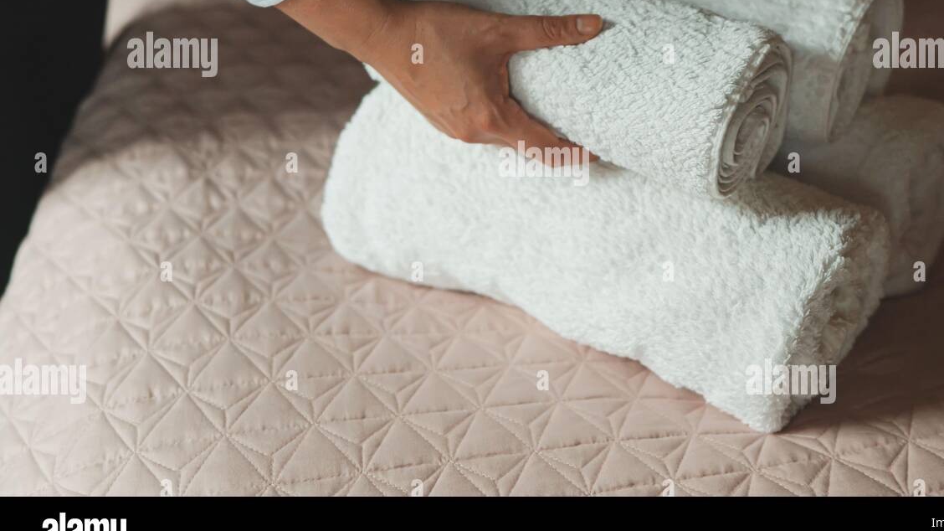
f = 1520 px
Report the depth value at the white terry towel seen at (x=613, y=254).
904 mm, roughly.
